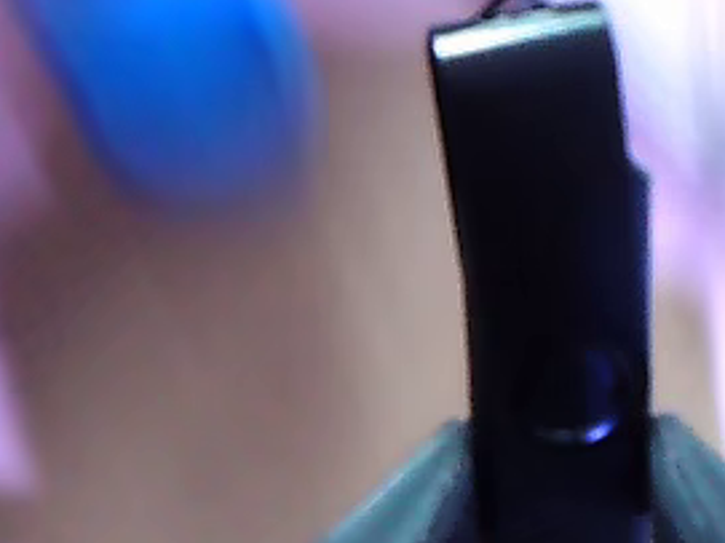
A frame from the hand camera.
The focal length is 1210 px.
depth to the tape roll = tape roll not visible
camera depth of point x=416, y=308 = 218 millimetres
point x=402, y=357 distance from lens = 217 millimetres
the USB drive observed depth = 113 millimetres
